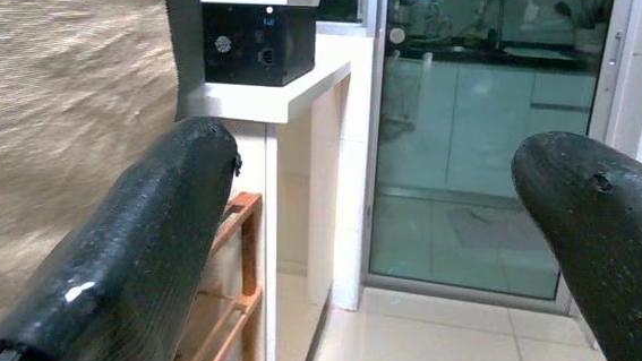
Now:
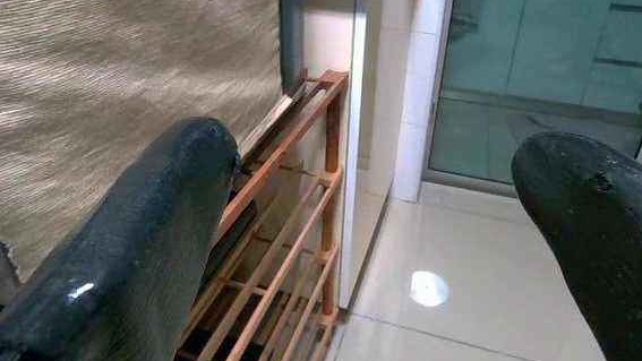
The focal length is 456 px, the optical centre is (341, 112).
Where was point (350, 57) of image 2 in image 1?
[263, 178]
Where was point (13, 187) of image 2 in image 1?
out of view
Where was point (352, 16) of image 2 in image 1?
[264, 140]
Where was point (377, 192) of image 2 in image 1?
[315, 301]
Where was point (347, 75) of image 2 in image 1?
[260, 196]
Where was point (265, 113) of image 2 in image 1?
hidden
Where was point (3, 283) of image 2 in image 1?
out of view
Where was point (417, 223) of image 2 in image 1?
[361, 332]
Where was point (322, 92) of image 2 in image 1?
[232, 215]
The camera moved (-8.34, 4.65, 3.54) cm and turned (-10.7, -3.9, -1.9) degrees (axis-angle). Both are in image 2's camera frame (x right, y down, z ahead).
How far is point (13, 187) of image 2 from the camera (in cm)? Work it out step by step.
In image 1: out of view, so can't triangulate
Depth ≈ 22.6 cm
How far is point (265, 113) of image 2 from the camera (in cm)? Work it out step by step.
In image 1: hidden, so can't triangulate
Depth ≈ 47.5 cm
